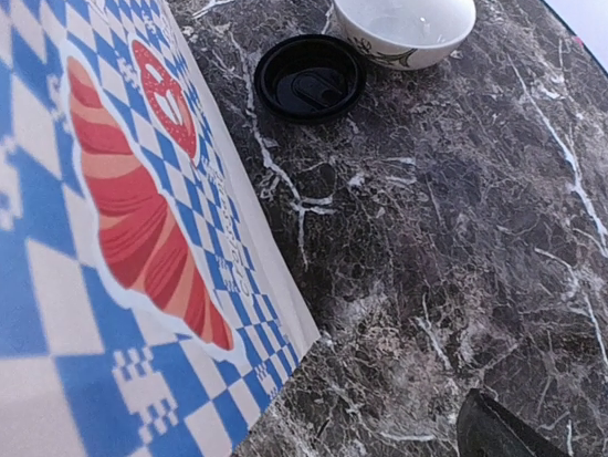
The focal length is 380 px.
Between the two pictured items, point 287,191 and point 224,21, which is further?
point 224,21

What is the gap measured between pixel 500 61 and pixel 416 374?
0.967ft

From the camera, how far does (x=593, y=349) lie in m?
0.25

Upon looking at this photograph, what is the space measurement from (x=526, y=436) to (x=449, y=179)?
0.24 metres

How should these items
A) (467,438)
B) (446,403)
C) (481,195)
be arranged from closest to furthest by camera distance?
(467,438) → (446,403) → (481,195)

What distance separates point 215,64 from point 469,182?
24.3cm

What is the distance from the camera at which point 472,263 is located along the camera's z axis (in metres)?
0.27

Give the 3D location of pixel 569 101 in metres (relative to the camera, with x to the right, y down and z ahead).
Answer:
(0.266, -0.127, 0.300)

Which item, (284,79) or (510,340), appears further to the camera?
(284,79)

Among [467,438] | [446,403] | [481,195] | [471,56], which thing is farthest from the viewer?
[471,56]

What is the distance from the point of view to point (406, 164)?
0.29 metres

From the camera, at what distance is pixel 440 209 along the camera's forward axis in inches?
11.06

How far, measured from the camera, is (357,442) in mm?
246

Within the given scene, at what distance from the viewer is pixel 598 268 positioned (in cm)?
26.6

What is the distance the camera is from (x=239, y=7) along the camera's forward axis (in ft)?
1.08

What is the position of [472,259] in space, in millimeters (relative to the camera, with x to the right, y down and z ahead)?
(130, 24, 272)

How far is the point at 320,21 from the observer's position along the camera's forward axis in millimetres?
323

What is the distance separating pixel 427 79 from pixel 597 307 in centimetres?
25.4

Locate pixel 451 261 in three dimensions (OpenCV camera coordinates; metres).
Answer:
(0.112, 0.025, 0.272)

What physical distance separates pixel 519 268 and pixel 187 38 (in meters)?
0.36

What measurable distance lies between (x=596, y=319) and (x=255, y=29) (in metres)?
0.41

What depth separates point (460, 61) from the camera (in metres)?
0.31
